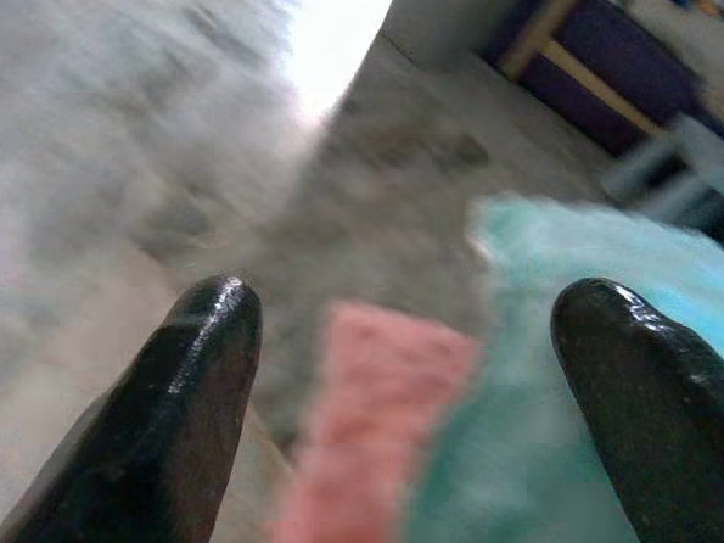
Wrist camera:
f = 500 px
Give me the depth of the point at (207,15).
That's 100.8 cm.
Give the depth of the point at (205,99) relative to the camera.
83.8 cm.
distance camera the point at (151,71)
It's roughly 82.1 cm from the lens.
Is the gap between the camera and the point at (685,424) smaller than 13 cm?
Yes.
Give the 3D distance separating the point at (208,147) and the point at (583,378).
Looks like 77.1 cm.
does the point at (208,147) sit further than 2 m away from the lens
No.
